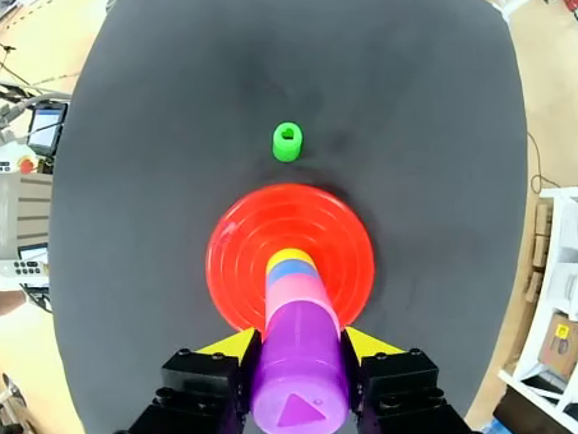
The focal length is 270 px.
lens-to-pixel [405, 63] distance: 27.6 cm
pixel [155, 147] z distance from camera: 27.6 cm
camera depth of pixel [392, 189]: 28.0 cm
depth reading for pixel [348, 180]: 27.9 cm
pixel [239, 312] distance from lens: 25.6 cm
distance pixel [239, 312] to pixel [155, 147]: 20.5 cm
